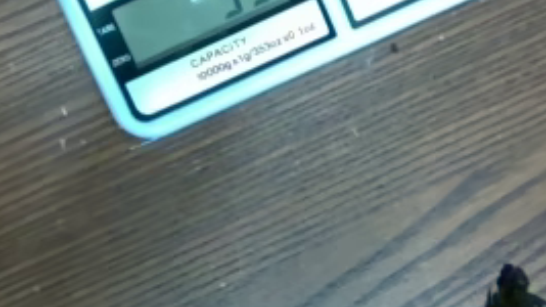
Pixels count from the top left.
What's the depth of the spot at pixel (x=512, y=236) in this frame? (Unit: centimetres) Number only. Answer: 24.5
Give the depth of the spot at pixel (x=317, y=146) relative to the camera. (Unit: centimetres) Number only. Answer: 23.0
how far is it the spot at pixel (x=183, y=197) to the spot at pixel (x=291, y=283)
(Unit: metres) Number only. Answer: 0.048
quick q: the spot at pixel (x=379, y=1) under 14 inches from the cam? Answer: yes
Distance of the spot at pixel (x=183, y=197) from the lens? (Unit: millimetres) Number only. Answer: 227
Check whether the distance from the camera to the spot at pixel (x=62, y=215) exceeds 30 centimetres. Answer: no
